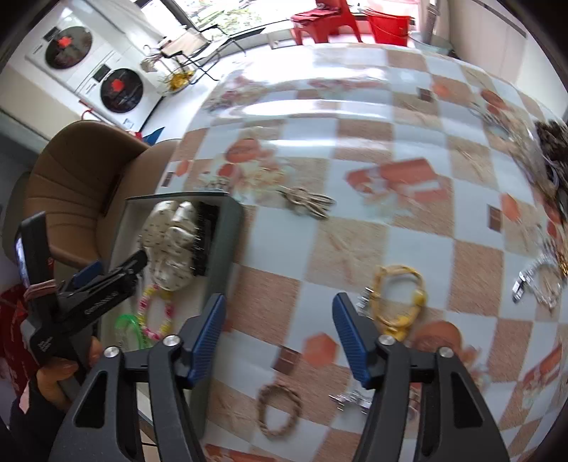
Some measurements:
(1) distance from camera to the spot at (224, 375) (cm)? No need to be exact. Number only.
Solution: 19
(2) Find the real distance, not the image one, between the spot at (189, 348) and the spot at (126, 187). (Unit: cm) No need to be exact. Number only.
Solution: 73
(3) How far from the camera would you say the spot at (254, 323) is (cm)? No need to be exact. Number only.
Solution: 19
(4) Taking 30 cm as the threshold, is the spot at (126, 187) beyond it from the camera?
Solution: Yep
